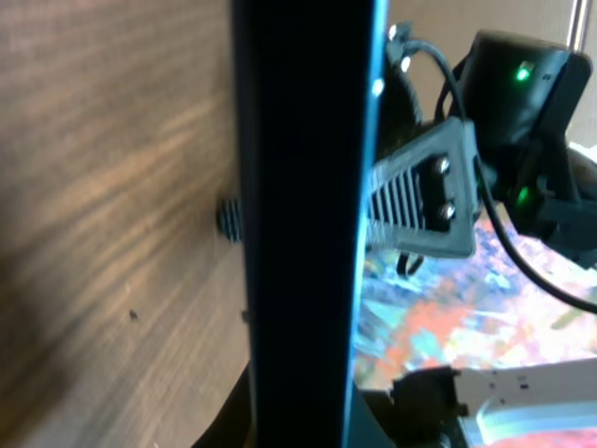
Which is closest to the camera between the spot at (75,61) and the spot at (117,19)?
The spot at (75,61)

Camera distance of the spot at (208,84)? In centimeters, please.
23.4 centimeters

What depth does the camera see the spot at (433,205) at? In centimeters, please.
18.4 centimeters

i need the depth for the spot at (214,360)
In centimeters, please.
23.2 centimeters

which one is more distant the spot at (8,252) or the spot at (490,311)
The spot at (490,311)

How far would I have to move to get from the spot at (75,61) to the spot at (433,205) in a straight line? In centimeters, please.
15.2 centimeters

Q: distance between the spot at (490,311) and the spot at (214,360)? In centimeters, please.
103.8 centimeters

